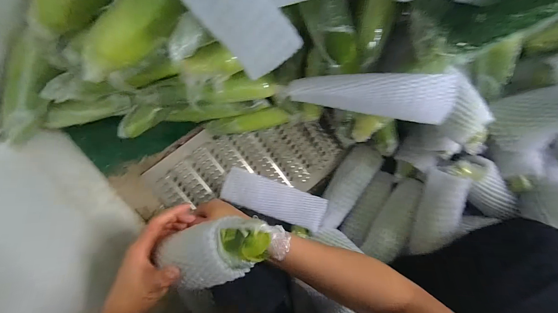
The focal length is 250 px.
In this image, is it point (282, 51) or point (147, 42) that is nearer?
point (282, 51)

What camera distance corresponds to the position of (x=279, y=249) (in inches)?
9.50

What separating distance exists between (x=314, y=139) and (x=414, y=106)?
248 millimetres

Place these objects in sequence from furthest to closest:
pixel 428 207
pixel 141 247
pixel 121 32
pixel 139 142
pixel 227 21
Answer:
1. pixel 139 142
2. pixel 428 207
3. pixel 141 247
4. pixel 121 32
5. pixel 227 21

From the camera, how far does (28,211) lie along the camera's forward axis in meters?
0.35

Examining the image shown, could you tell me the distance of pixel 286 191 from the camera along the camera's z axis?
0.51 metres

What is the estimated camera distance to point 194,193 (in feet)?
1.69

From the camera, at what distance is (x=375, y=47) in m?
0.35

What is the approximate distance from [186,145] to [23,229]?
26.4 cm

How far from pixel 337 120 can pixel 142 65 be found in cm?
34.1

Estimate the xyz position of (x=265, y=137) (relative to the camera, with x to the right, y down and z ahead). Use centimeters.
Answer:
(-3.0, -4.0, 52.9)

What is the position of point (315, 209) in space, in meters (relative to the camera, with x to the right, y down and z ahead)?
(0.076, 0.109, 0.505)

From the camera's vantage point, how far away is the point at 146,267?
28.8 cm

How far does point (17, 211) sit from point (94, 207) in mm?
124

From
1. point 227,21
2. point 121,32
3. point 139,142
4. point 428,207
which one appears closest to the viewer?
point 227,21

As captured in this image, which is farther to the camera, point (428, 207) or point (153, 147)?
point (153, 147)

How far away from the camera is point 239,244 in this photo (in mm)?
226

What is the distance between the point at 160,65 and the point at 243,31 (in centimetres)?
17.2

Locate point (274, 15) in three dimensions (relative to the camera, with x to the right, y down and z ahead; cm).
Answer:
(-0.4, -12.8, 22.2)

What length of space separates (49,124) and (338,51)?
0.48 metres

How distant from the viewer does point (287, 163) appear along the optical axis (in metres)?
0.54

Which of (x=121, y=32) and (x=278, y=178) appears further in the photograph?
(x=278, y=178)

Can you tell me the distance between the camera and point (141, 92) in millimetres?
366
